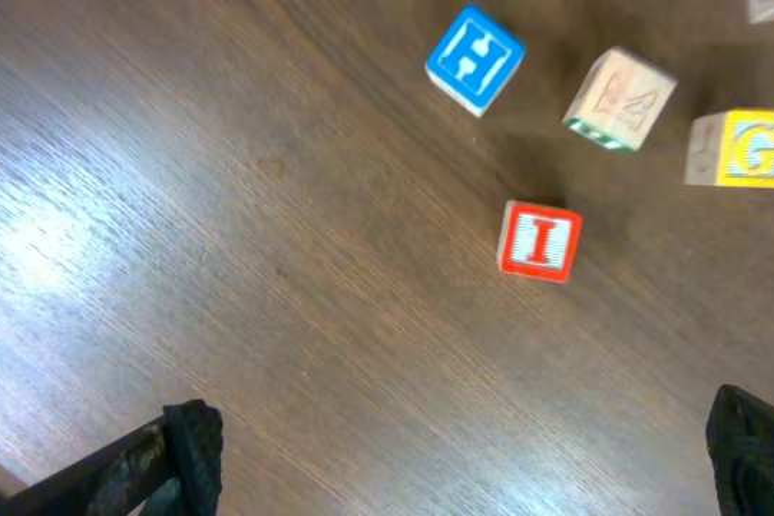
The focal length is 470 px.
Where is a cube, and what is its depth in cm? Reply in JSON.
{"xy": [541, 228], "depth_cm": 19.8}
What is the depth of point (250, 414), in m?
0.256
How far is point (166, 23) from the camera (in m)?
0.220
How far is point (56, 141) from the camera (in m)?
0.233
